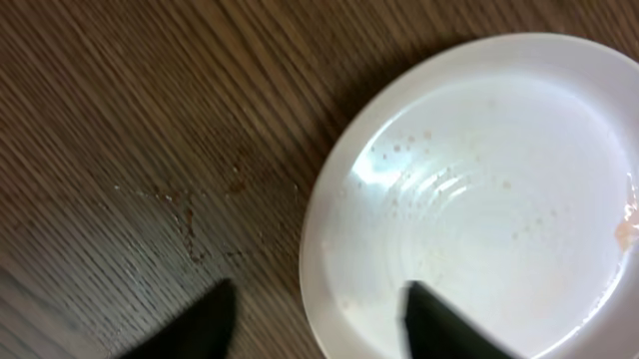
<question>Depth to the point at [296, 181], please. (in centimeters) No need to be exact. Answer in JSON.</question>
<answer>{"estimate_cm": 15}</answer>
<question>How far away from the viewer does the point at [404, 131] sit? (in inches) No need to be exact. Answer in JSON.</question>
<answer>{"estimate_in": 6}</answer>
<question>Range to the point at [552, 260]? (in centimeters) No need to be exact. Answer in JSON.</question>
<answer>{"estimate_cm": 17}</answer>
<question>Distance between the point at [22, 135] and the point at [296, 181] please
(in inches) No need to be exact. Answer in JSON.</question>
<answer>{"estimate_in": 5}</answer>
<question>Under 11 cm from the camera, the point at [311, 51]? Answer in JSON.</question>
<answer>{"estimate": false}</answer>
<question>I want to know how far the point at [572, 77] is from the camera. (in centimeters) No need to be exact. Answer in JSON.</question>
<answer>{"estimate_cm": 15}</answer>
